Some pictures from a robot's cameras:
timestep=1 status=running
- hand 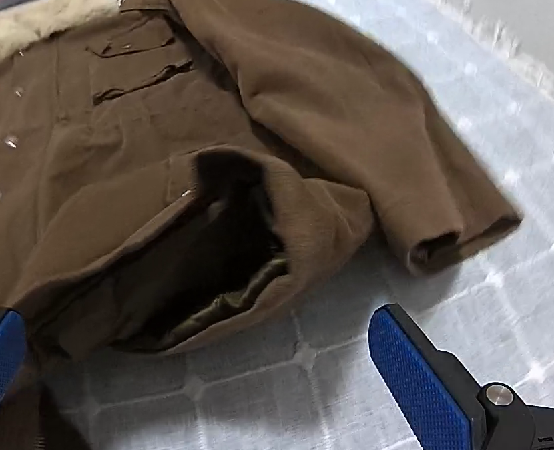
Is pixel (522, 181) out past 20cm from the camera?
yes
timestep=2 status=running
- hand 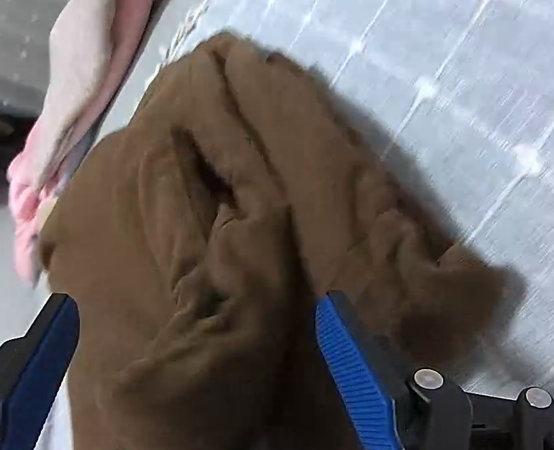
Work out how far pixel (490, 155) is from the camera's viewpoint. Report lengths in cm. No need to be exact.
17cm
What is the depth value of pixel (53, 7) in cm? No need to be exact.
165cm
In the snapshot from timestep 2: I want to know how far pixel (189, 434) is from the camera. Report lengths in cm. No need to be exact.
15cm
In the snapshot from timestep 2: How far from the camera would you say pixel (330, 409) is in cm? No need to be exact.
19cm
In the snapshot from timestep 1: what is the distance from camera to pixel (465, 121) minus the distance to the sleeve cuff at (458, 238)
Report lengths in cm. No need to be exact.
10cm
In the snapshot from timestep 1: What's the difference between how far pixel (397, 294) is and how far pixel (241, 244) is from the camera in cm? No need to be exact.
5cm
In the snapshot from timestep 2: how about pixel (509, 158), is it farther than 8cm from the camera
yes
